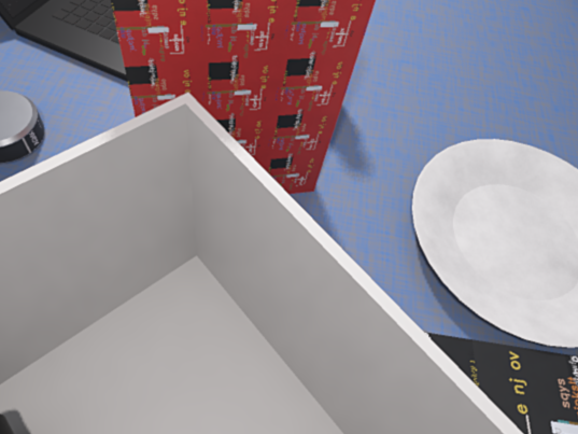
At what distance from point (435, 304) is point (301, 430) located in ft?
0.63

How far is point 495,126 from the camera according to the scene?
0.65 meters

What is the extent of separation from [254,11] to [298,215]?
160 mm

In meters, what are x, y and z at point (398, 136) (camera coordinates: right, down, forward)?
(0.145, -0.107, 0.612)

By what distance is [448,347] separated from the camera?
17.58 inches

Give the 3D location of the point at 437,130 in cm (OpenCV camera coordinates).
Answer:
(20.0, -11.6, 62.7)

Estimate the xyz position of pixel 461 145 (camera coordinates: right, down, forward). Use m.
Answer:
(0.216, -0.089, 0.584)

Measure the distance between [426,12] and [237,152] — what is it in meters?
0.63

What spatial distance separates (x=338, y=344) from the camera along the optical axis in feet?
1.01

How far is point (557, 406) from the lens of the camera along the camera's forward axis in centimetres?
43.1

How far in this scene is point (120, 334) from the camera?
16.63 inches

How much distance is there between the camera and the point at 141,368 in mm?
409

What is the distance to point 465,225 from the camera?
1.785 feet

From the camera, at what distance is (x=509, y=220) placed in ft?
1.83

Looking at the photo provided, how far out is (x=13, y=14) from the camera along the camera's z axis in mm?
602

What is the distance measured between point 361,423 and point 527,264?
0.29 metres
